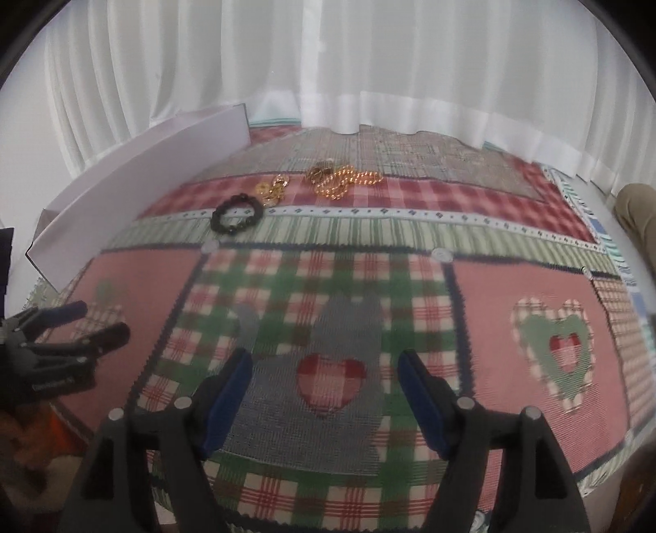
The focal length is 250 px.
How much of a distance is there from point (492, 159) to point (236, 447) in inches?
24.31

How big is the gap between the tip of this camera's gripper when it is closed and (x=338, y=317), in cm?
6.8

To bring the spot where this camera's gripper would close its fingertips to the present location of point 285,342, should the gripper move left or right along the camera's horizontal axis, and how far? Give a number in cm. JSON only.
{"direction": "left", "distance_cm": 3.0}

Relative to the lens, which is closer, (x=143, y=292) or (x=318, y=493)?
(x=318, y=493)

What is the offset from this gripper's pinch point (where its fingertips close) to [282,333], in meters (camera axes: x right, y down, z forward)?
(-0.033, 0.002, 0.060)

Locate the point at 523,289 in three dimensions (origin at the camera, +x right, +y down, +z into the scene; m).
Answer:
(0.200, 0.007, 0.195)

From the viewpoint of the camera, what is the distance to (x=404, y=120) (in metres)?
0.45

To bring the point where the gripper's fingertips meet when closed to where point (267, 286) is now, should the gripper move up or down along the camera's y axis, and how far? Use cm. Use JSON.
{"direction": "up", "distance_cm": 3.3}

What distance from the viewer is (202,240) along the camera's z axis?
270mm

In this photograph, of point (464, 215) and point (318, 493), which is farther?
point (464, 215)

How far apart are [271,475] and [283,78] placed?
751mm

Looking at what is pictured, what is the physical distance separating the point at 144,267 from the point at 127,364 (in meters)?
0.13

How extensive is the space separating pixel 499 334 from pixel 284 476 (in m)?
0.19

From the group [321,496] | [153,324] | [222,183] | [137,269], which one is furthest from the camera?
[222,183]

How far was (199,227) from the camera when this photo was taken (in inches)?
11.29

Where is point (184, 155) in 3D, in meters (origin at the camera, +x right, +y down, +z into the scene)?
(-0.248, -0.228, 0.358)

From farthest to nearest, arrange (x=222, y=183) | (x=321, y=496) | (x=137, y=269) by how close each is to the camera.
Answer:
(x=222, y=183), (x=137, y=269), (x=321, y=496)

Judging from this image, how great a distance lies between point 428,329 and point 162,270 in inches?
10.82

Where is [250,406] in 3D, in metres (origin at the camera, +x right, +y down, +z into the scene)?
(-0.049, 0.084, 0.151)

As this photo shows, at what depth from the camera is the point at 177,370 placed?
0.17 m

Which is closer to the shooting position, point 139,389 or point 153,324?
point 139,389

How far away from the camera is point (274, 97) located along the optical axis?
0.54 metres

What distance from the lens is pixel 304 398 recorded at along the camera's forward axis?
15.5 cm

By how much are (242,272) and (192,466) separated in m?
0.20

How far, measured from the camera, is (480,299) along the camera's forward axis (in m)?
0.19

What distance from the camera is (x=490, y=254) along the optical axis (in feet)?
0.74

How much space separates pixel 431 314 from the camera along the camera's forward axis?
0.621 feet
